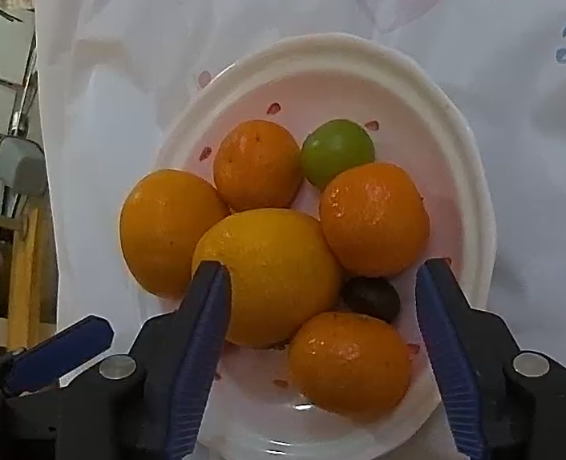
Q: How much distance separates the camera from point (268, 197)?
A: 22.0 cm
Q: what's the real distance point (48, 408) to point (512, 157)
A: 16.4 cm
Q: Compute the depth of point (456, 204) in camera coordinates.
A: 16.9 cm
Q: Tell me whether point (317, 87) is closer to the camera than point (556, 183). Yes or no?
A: no
